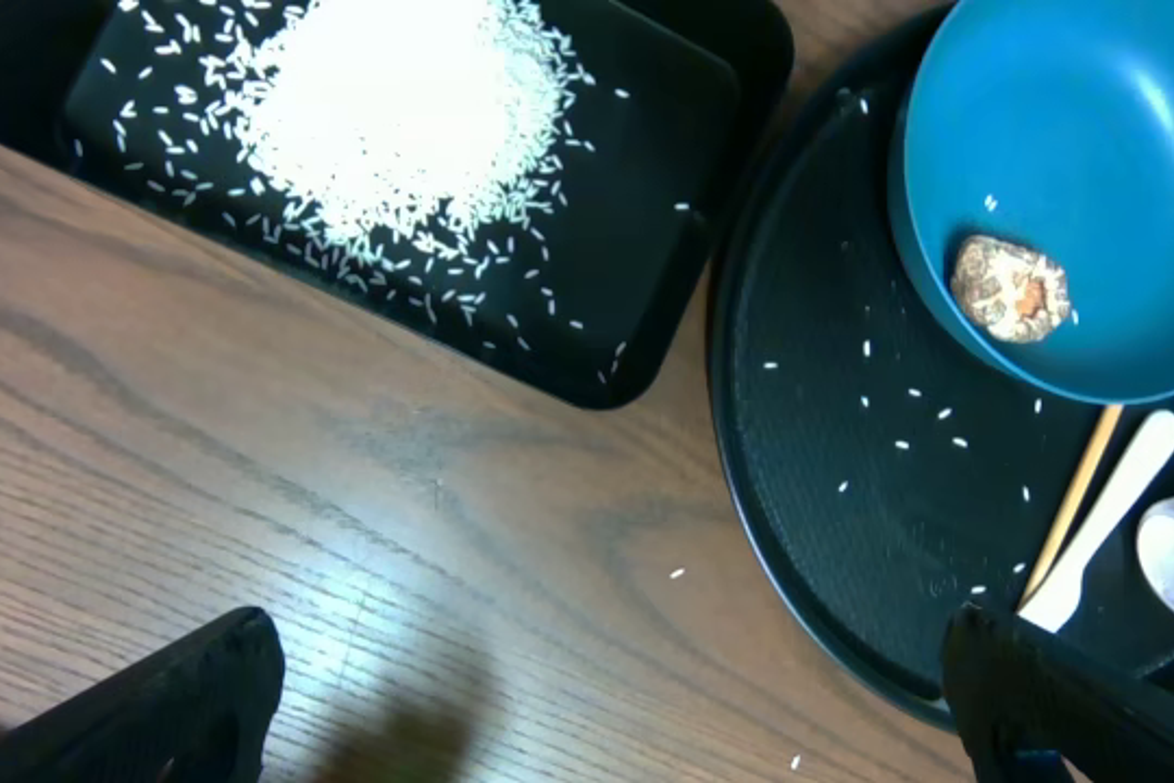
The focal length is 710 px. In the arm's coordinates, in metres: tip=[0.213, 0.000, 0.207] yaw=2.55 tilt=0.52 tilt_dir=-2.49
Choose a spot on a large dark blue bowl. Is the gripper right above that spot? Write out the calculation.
Large dark blue bowl: pixel (1103, 112)
Where the gripper would land: (521, 483)
Gap right in the image ≈ 0.283 m
Gap up in the image ≈ 0.185 m
Image right, in the arm's axes = (cos(yaw), sin(yaw)) = (cos(2.55), sin(2.55)) = (-0.830, 0.558)
Image up, in the arm's axes = (-sin(yaw), cos(yaw)) = (-0.558, -0.830)
Move = gap right * image right + gap up * image up = 0.283 * (-0.830, 0.558) + 0.185 * (-0.558, -0.830) = (-0.338, 0.004) m
New position = tip + move = (0.213, 0.000) + (-0.338, 0.004) = (-0.125, 0.004) m
Distance to move = sqrt((-0.338)^2 + 0.004^2) = 0.338 m
Lined up (within 0.02 m)? 0.338 >= 0.02, so no
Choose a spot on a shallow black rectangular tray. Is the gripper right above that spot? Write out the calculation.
Shallow black rectangular tray: pixel (631, 246)
Where the gripper would land: (521, 483)
Gap right in the image ≈ 0.047 m
Gap up in the image ≈ 0.106 m
Image right, in the arm's axes = (cos(yaw), sin(yaw)) = (cos(2.55), sin(2.55)) = (-0.830, 0.558)
Image up, in the arm's axes = (-sin(yaw), cos(yaw)) = (-0.558, -0.830)
Move = gap right * image right + gap up * image up = 0.047 * (-0.830, 0.558) + 0.106 * (-0.558, -0.830) = (-0.098, -0.062) m
New position = tip + move = (0.213, 0.000) + (-0.098, -0.062) = (0.115, -0.062) m
Distance to move = sqrt((-0.098)^2 + (-0.062)^2) = 0.116 m
Lined up (within 0.02 m)? 0.116 >= 0.02, so no
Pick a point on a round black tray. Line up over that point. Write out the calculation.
Round black tray: pixel (892, 529)
Where the gripper would land: (521, 483)
Gap right in the image ≈ 0.175 m
Gap up in the image ≈ -0.021 m
Image right, in the arm's axes = (cos(yaw), sin(yaw)) = (cos(2.55), sin(2.55)) = (-0.830, 0.558)
Image up, in the arm's axes = (-sin(yaw), cos(yaw)) = (-0.558, -0.830)
Move = gap right * image right + gap up * image up = 0.175 * (-0.830, 0.558) + (-0.021) * (-0.558, -0.830) = (-0.134, 0.115) m
New position = tip + move = (0.213, 0.000) + (-0.134, 0.115) = (0.079, 0.115) m
Distance to move = sqrt((-0.134)^2 + 0.115^2) = 0.177 m
Lined up before the move (within 0.02 m)? 0.177 >= 0.02, so no
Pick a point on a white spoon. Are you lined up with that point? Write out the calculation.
White spoon: pixel (1051, 607)
Where the gripper would land: (521, 483)
Gap right in the image ≈ 0.256 m
Gap up in the image ≈ -0.060 m
Image right, in the arm's axes = (cos(yaw), sin(yaw)) = (cos(2.55), sin(2.55)) = (-0.830, 0.558)
Image up, in the arm's axes = (-sin(yaw), cos(yaw)) = (-0.558, -0.830)
Move = gap right * image right + gap up * image up = 0.256 * (-0.830, 0.558) + (-0.060) * (-0.558, -0.830) = (-0.179, 0.193) m
New position = tip + move = (0.213, 0.000) + (-0.179, 0.193) = (0.034, 0.193) m
Distance to move = sqrt((-0.179)^2 + 0.193^2) = 0.263 m
Lined up (within 0.02 m)? 0.263 >= 0.02, so no
